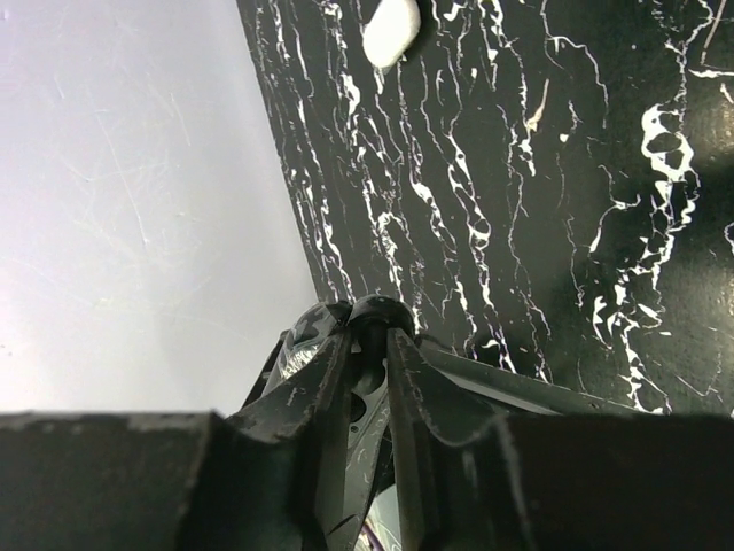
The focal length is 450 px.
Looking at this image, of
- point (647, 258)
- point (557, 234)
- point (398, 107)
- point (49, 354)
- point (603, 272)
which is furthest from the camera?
point (49, 354)

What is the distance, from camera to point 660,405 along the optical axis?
302 mm

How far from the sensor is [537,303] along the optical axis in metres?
0.362

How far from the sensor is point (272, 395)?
0.092 meters

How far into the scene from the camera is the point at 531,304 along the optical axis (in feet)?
1.204

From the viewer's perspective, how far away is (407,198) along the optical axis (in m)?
0.456

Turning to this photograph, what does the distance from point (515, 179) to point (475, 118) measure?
5.9 centimetres

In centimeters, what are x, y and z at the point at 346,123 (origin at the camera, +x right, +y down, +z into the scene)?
(-2.8, -17.6, 50.2)

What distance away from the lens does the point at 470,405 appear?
0.084 metres

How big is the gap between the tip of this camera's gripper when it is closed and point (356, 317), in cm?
0.8

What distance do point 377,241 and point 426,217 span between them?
0.329 ft

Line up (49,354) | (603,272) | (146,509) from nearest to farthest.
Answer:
(146,509) → (603,272) → (49,354)

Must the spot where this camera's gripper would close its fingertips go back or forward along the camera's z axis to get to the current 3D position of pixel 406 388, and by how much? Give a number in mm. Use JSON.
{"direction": "back", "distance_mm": 49}

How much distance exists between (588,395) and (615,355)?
1.90 inches

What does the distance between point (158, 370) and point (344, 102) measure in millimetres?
464

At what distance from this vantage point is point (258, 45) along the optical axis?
0.618 meters

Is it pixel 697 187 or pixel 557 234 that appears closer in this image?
pixel 697 187

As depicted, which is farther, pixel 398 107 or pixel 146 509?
pixel 398 107

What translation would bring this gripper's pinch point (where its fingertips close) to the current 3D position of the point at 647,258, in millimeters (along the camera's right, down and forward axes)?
(173, -33, 128)

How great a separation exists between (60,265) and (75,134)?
0.564 ft

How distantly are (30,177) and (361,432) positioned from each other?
1.988 ft

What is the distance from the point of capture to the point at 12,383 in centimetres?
56.9

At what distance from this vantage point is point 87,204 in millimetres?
594

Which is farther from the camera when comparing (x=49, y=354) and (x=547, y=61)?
(x=49, y=354)

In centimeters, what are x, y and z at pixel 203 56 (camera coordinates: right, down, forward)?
(-24.5, -32.6, 65.0)

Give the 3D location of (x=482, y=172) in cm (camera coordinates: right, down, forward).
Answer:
(9.0, -8.7, 36.5)

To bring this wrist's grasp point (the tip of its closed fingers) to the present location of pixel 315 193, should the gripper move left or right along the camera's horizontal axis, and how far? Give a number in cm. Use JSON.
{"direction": "left", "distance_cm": 7.5}
